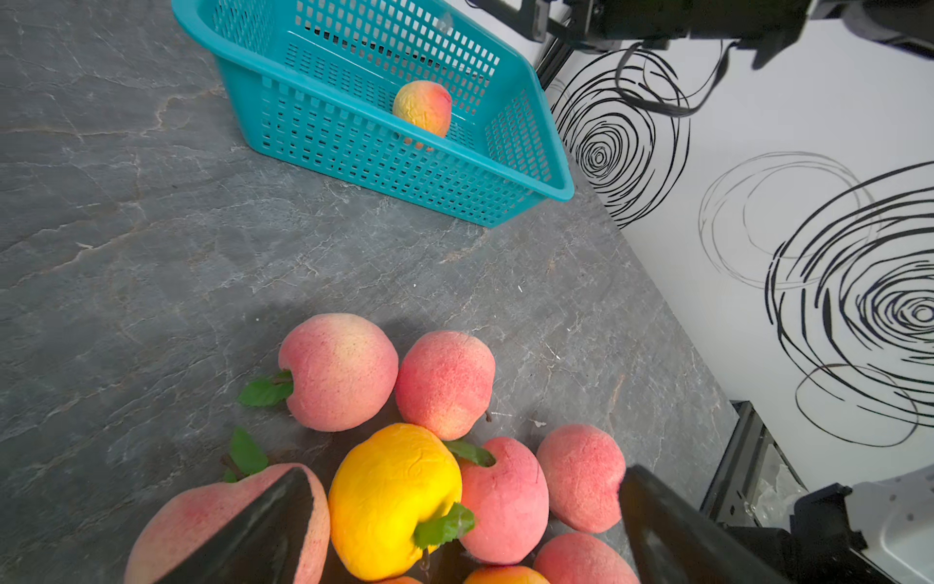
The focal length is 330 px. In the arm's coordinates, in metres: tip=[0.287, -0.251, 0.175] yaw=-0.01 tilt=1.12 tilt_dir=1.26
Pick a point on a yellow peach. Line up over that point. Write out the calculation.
Yellow peach: at (394, 500)
Going straight down, the gripper lands at: (356, 498)
Error right in the image ~ 0.018 m
Error up in the image ~ -0.001 m
Image right, in the arm's axes = (cos(yaw), sin(yaw)) = (cos(-0.01), sin(-0.01)) = (1.000, -0.010)
Image up, in the arm's axes = (-sin(yaw), cos(yaw)) = (0.010, 1.000)
Move = error right * image right + error up * image up = 0.018 * (1.000, -0.010) + (-0.001) * (0.010, 1.000) = (0.018, -0.001) m
Target = tip + move = (0.287, -0.251) + (0.018, -0.001) = (0.305, -0.252) m
Distance to move = sqrt(0.018**2 + (-0.001)**2) = 0.018 m
Lined up already (within 0.02 m)? 0.018 < 0.02, so yes
